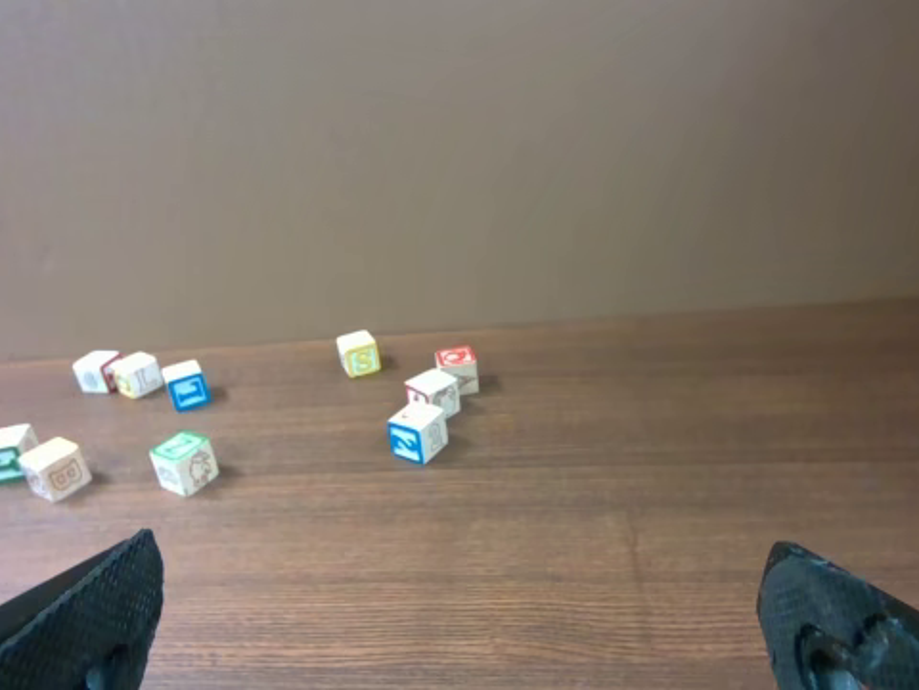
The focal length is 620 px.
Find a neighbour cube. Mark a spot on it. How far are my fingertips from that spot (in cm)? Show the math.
Where the fingertips would meet: pixel (459, 572), depth ≈ 9.5 cm
Neighbour cube: pixel (184, 460), depth ≈ 42.2 cm
Forward = object depth - fingertip depth = 42.2 - 9.5 = 32.7 cm
Right of the fingertips ≈ -18.8 cm
Down from the fingertips ≈ 4.5 cm
Total distance = √(forward² + right² + down²) = √(32.7² + (-18.8)² + 4.5²) = 38.0 cm
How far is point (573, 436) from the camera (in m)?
0.45
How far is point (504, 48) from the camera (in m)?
0.53
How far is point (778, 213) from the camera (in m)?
0.59
